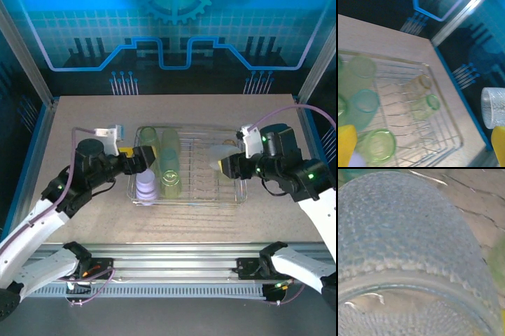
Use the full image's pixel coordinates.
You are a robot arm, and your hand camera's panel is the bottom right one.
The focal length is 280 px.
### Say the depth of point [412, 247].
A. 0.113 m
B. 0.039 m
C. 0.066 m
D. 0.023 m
C.

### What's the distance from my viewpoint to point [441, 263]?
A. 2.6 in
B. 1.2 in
A.

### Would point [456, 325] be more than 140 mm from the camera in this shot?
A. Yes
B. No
B.

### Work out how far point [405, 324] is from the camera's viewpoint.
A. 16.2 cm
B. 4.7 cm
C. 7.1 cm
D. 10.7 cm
C.

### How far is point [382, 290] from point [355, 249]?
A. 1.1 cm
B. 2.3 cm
A.

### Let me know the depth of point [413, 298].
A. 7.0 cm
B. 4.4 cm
A.

